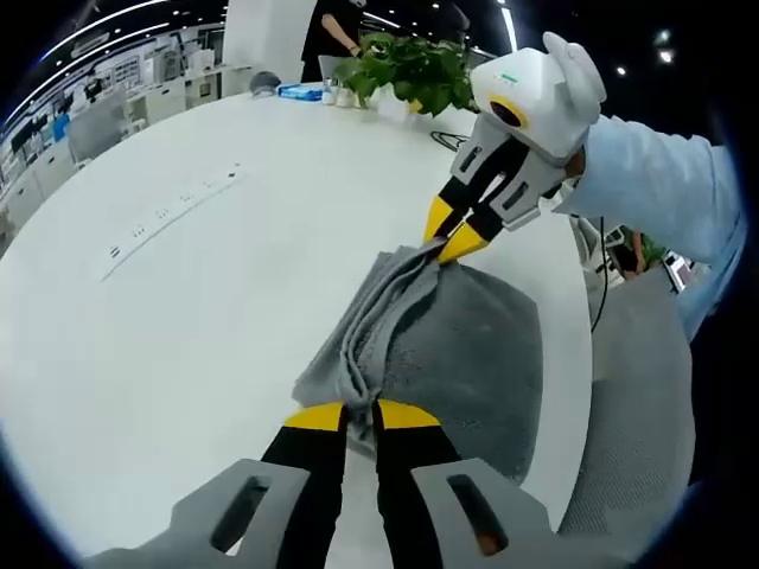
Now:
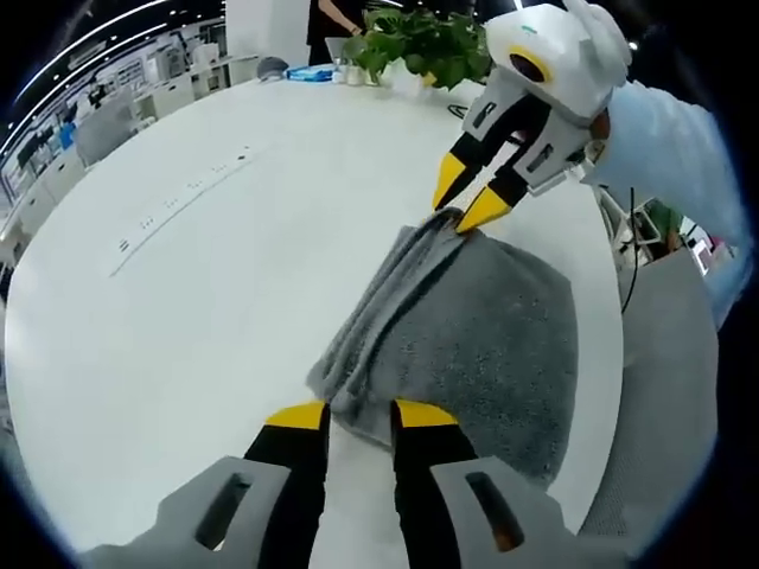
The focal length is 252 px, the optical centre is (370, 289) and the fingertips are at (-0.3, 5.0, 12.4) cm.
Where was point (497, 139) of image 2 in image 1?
[481, 182]
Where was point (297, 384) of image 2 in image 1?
[283, 395]
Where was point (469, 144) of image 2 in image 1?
[456, 187]
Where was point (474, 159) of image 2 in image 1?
[461, 202]
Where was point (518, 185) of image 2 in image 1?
[494, 221]
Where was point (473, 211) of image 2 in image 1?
[451, 244]
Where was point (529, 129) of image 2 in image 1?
[509, 170]
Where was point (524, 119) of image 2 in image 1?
[506, 161]
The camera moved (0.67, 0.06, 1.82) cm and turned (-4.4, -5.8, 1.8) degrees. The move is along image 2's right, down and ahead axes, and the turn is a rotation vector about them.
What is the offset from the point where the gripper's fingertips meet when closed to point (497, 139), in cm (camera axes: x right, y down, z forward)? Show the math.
Match in image 1: (481, 182)
Lens distortion: too large to triangulate
Depth ~ 15.0 cm
Right of the camera ~ 9.7 cm
Down from the camera ~ -11.5 cm
From the fingertips = (right, down, depth) - fingertips = (9.7, -11.5, 15.0) - (-0.3, 5.0, 12.4) = (10.0, -16.5, 2.6) cm
Would closing now pinch that exact spot? no
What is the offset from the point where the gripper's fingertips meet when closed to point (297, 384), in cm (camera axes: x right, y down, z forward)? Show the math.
Match in image 1: (283, 395)
Lens distortion: too large to triangulate
Depth ~ 15.3 cm
Right of the camera ~ -4.9 cm
Down from the camera ~ 6.3 cm
From the fingertips = (right, down, depth) - fingertips = (-4.9, 6.3, 15.3) - (-0.3, 5.0, 12.4) = (-4.6, 1.3, 2.9) cm
Would closing now pinch that exact spot? no
